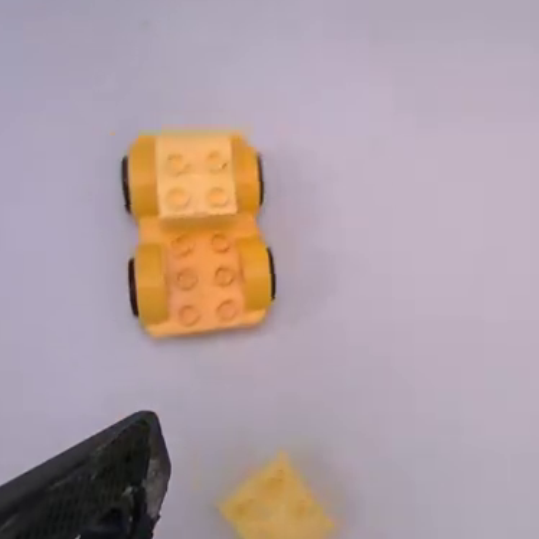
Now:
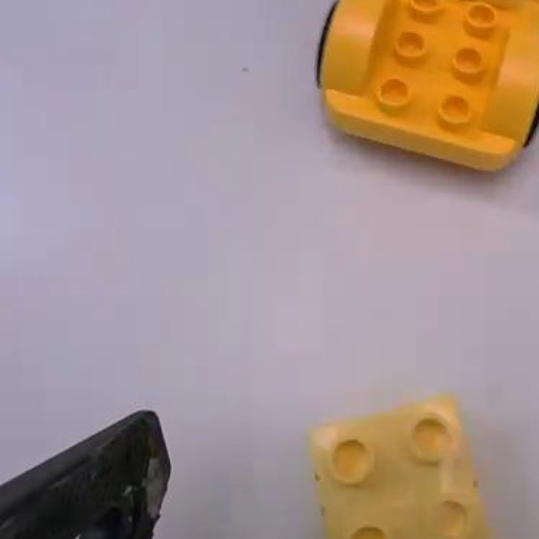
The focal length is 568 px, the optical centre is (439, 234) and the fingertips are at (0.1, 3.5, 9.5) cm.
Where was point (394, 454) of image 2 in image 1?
[262, 499]
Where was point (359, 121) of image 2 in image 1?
[172, 334]
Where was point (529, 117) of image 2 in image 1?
[269, 290]
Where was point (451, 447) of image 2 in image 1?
[289, 484]
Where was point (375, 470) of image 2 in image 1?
[256, 510]
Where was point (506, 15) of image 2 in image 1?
[232, 231]
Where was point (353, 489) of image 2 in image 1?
[249, 523]
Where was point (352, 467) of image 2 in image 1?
[245, 514]
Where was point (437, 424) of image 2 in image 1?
[278, 479]
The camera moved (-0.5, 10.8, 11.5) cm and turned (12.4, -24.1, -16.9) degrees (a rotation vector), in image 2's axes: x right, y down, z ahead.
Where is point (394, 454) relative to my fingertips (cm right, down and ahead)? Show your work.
Same point in image 1: (262, 499)
Lens distortion: small
With the camera's turn undone = (262, 499) rotated by (-12.4, 24.1, 16.9) degrees = (407, 607)
Shift in y = 607 − 454 = 153 px
Pixels from centre = 607 − 234 = 373 px
Depth = (focal length × move down − pixels from centre × move ahead) / shift = (568 × 10.8 − 373 × 11.5) / 153 = (6134.4 − 4289.5) / 153 = 1844.9 / 153 = 12.1 cm
Right of the camera = (x − centre x) × depth / focal length = (394 − 439) × 12.1 / 568 = -1.0 cm
Down from the camera = (y − centre y) × depth / focal length = (454 − 234) × 12.1 / 568 = 4.7 cm
Offset = (right, down, depth) − fingertips = (-1.0, 4.7, 12.1) − (0.1, 3.5, 9.5) = (-1.1, 1.2, 2.6) cm
Would closing now pinch that exact spot? no
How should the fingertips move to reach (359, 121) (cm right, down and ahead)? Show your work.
Same point in image 1: (172, 334)
Lens distortion: small
With the camera's turn undone = (172, 334) rotated by (-12.4, 24.1, 16.9) degrees = (387, 404)
Shift in y = 404 − 121 = 283 px
Pixels from centre = 404 − 234 = 170 px
Depth = (focal length × move down − pixels from centre × move ahead) / shift = (568 × 10.8 − 170 × 11.5) / 283 = (6134.4 − 1955) / 283 = 4179.4 / 283 = 14.8 cm
Right of the camera = (x − centre x) × depth / focal length = (359 − 439) × 14.8 / 568 = -2.1 cm
Down from the camera = (y − centre y) × depth / focal length = (121 − 234) × 14.8 / 568 = -2.9 cm
Offset = (right, down, depth) − fingertips = (-2.1, -2.9, 14.8) − (0.1, 3.5, 9.5) = (-2.2, -6.4, 5.3) cm
Would closing now pinch that exact spot? no
